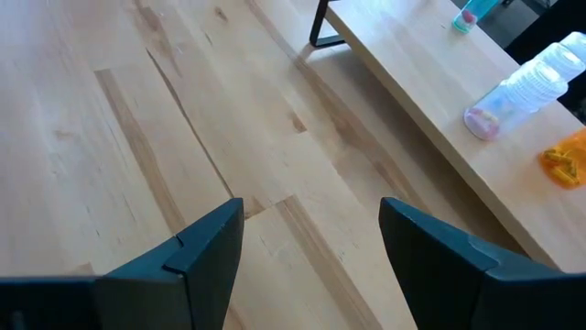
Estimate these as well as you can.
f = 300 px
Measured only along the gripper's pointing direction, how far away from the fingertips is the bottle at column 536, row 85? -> ~0.111 m
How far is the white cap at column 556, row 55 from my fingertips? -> ~0.258 m
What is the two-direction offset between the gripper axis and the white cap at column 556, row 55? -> right: 0.198 m / up: 0.055 m
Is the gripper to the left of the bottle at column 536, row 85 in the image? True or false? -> true
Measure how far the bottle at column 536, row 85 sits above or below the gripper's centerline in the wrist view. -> up: 0.036 m
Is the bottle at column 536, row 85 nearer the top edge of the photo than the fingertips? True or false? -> true
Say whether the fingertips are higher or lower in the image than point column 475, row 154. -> lower
